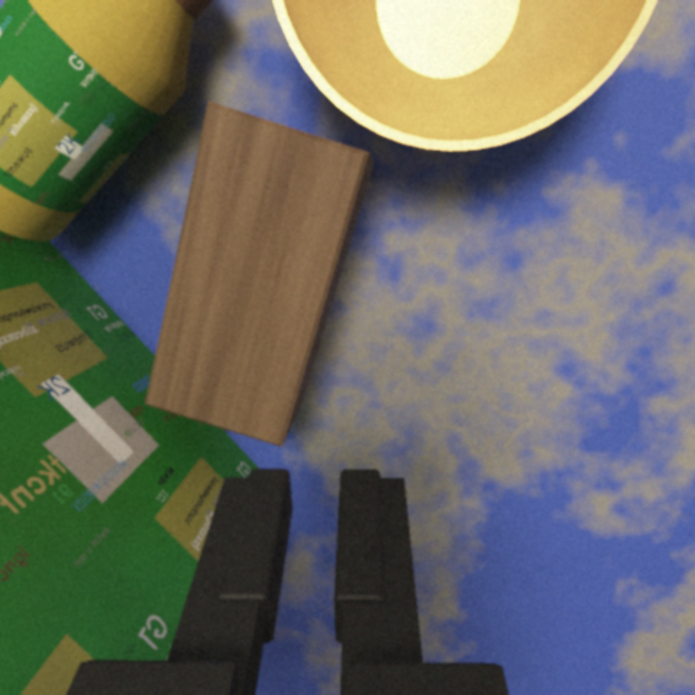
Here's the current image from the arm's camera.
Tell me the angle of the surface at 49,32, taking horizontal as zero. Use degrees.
1
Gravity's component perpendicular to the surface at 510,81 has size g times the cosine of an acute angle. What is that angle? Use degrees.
47
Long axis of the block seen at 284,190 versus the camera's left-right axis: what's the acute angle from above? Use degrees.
73
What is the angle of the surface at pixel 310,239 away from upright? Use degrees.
90
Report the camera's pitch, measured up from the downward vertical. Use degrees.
16
